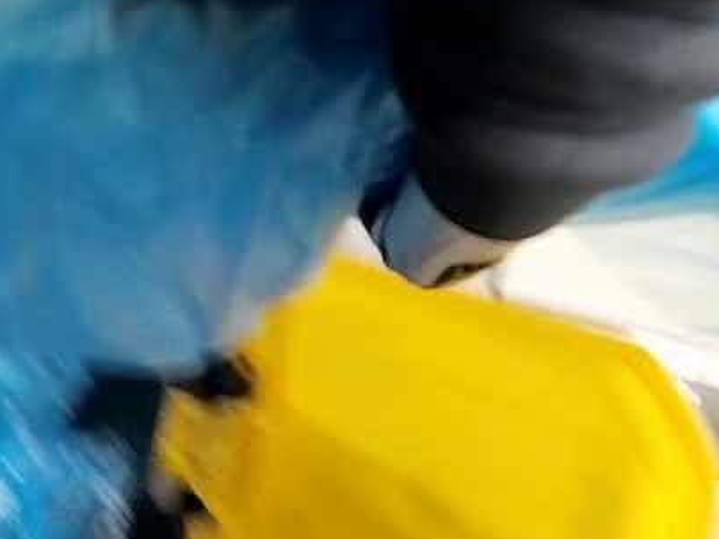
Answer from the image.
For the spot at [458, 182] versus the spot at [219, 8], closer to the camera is the spot at [458, 182].
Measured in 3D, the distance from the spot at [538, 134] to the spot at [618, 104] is one centimetre.
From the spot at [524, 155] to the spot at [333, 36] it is five centimetres.
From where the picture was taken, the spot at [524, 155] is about six centimetres away.
